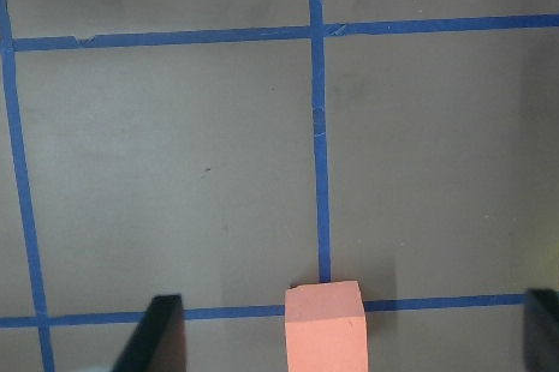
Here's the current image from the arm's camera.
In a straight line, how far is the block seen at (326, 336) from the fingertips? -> Approximately 0.288 metres
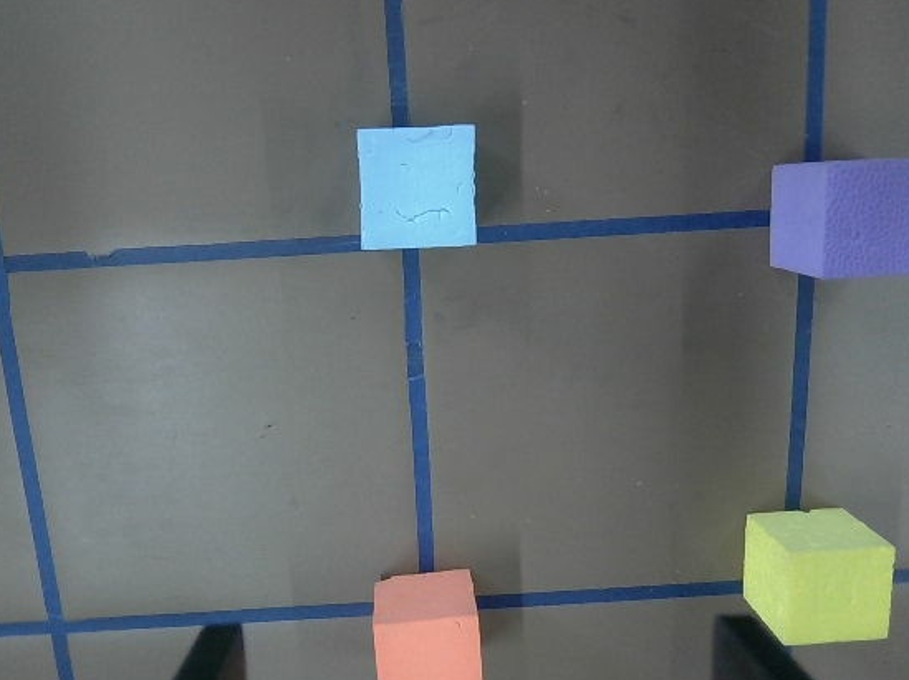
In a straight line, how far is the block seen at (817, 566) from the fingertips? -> Approximately 0.355 metres
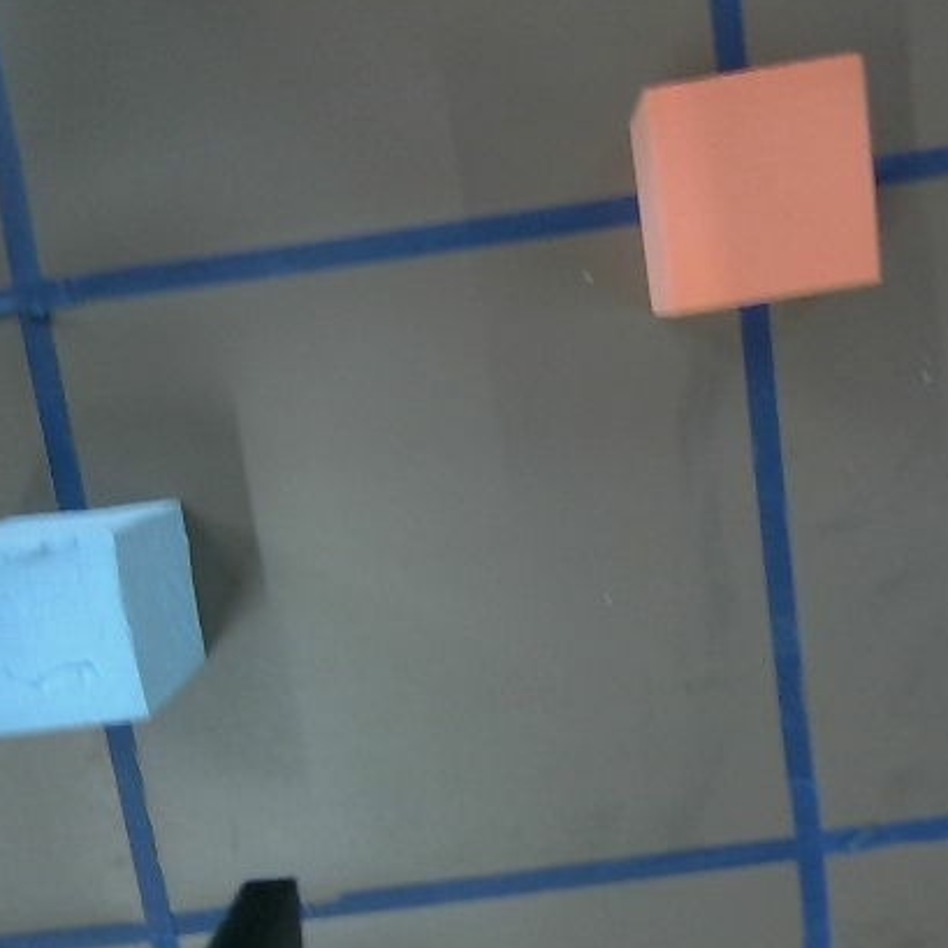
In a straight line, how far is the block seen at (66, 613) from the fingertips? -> Approximately 0.249 metres
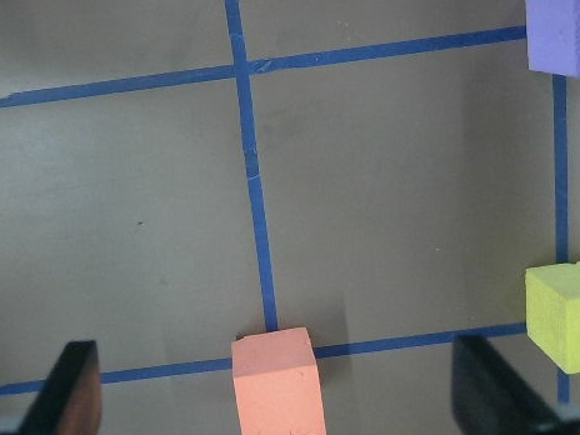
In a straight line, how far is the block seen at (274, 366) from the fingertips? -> Approximately 0.284 metres
